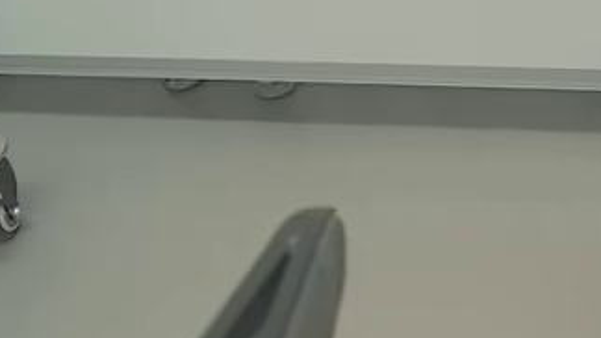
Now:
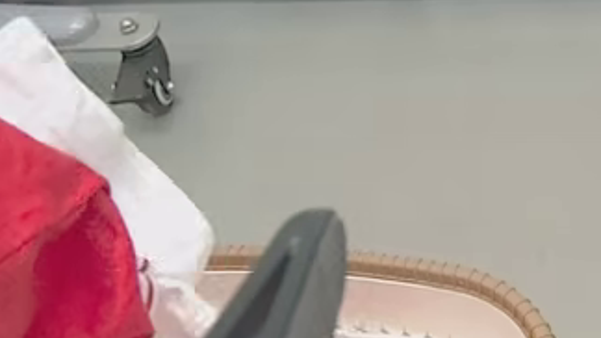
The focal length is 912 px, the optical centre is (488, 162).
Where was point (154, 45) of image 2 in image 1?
[1, 168]
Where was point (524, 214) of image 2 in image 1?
out of view
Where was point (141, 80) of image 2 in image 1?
out of view
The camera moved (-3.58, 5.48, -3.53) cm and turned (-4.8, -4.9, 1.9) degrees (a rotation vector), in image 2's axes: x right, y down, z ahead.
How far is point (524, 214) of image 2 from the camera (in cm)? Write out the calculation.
In image 1: out of view, so can't triangulate
Depth by eye ~ 64.4 cm
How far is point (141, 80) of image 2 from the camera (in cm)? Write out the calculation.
In image 1: out of view, so can't triangulate
Depth by eye ~ 75.4 cm
